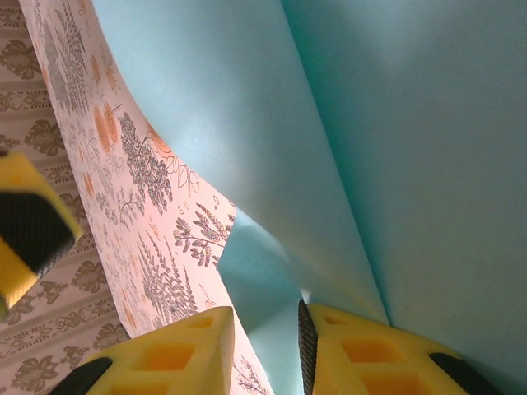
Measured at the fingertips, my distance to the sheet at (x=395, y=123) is 6.4 cm.
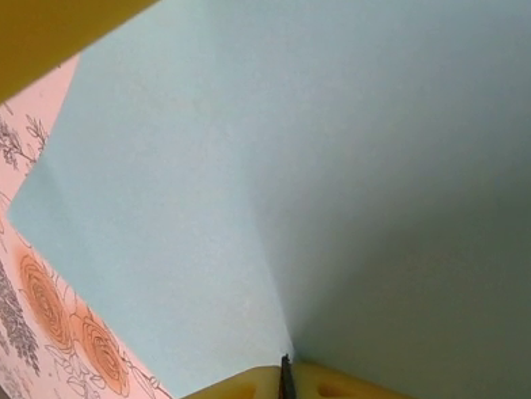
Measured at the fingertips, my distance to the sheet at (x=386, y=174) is 4.8 cm.
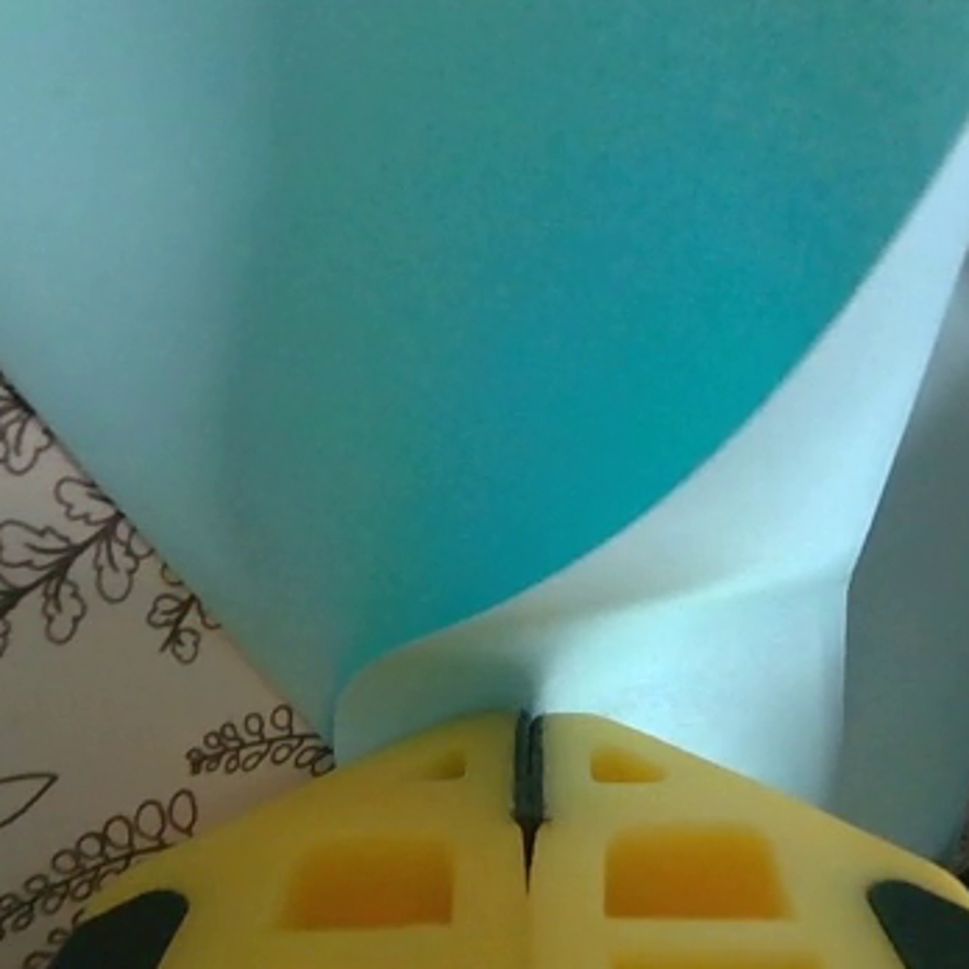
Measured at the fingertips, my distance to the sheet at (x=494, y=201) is 5.0 cm.
